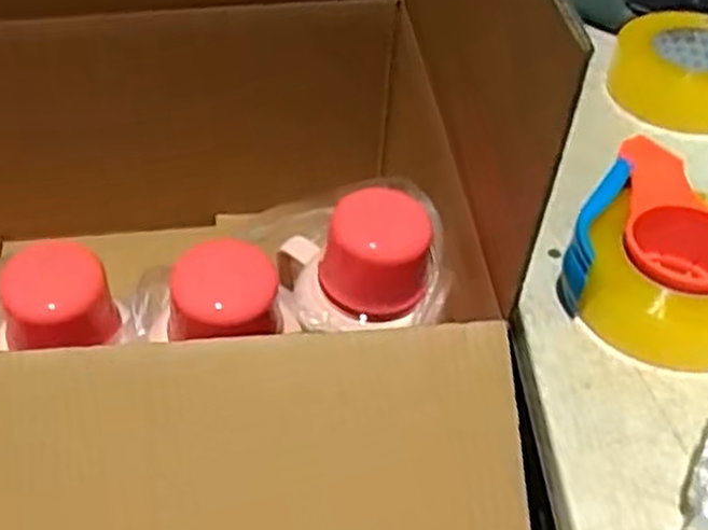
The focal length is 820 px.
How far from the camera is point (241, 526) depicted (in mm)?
502

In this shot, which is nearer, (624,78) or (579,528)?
(579,528)

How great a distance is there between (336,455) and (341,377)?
50mm

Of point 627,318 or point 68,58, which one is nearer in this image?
point 627,318

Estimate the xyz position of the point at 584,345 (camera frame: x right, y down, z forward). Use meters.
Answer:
(0.155, 0.054, 0.584)

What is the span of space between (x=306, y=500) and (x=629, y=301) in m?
0.263

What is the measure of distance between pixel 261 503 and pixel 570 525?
180 millimetres

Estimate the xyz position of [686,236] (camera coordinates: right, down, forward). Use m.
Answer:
(0.224, -0.020, 0.589)

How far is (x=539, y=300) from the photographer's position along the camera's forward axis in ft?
1.992

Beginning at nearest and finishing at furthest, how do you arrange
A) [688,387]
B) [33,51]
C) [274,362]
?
[274,362]
[688,387]
[33,51]

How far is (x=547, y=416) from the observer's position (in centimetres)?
54.2

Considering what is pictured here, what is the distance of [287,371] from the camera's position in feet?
1.602

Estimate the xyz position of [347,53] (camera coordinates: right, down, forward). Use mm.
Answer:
(-8, -214, 826)

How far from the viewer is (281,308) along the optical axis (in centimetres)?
64.1

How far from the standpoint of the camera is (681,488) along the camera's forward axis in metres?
0.508

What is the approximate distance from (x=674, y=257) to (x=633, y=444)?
13.8 centimetres

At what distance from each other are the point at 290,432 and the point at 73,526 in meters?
0.148

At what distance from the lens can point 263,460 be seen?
1.646 feet

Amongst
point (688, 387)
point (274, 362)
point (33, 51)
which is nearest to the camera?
point (274, 362)

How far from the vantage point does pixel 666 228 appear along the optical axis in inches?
23.30

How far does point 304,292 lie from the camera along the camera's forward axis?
0.658 m

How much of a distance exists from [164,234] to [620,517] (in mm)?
615

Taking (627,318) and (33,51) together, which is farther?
(33,51)
